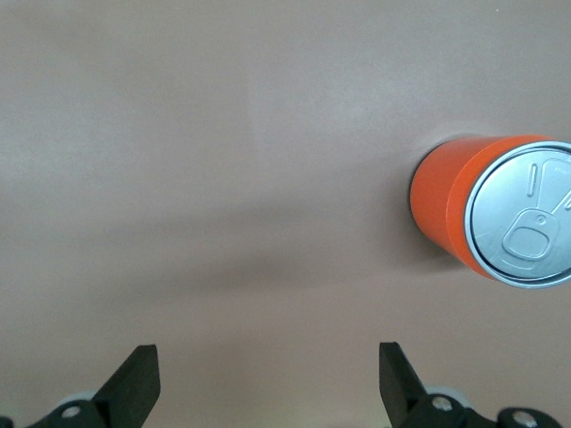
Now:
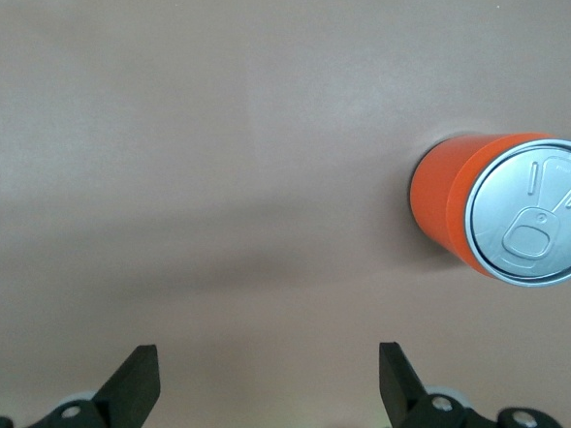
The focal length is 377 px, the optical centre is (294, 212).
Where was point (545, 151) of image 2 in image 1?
[544, 153]
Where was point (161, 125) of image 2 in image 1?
[162, 127]
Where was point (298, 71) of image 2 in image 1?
[298, 73]
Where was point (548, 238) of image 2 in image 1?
[547, 240]
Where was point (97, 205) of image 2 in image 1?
[98, 207]
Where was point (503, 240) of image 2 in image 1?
[503, 242]
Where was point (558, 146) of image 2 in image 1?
[557, 148]
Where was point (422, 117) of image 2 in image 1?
[422, 120]
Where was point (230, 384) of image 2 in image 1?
[230, 386]
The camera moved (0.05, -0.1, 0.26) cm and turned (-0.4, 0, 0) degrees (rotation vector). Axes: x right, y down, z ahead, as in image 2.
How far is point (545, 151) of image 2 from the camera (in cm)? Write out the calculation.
Same point in image 1: (544, 153)
Lens distortion: small
Without the rotation = (544, 153) rotated by (0.4, 0, 0) degrees = (544, 150)
Shift in x = 544 - 545 = -1 px, too small to triangulate
Depth by eye: about 39.8 cm
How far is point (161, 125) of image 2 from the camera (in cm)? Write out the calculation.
Same point in image 1: (162, 127)
Lens distortion: small
Without the rotation = (162, 127) rotated by (0.4, 0, 0) degrees = (162, 124)
Shift in x = 162 - 161 = 1 px, too small to triangulate
Depth by eye: about 60.6 cm
